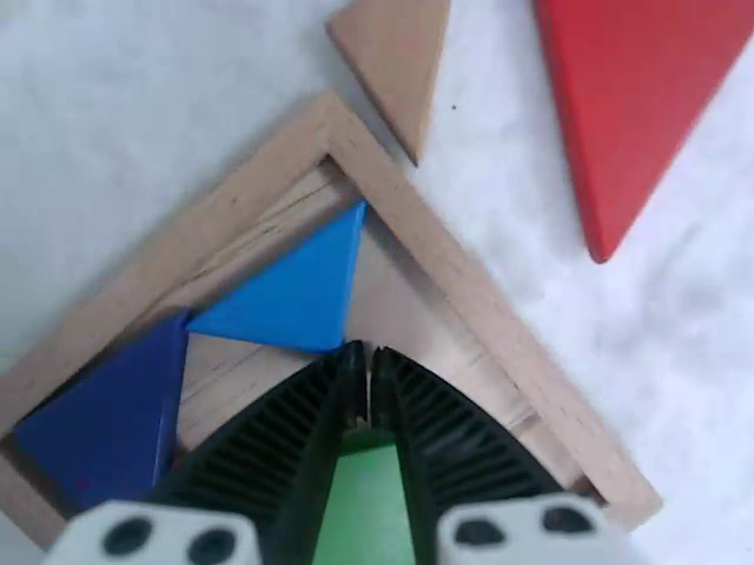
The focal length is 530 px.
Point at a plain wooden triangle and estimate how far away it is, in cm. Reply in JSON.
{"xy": [395, 53], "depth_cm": 10.6}
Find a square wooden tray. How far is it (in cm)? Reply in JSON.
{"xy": [473, 288], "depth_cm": 12.0}
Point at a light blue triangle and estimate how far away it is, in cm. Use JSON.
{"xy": [301, 293], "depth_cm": 11.5}
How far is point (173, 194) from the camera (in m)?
0.113
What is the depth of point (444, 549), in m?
0.068
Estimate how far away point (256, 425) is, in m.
0.097
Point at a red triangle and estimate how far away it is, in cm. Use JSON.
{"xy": [636, 95], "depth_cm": 11.0}
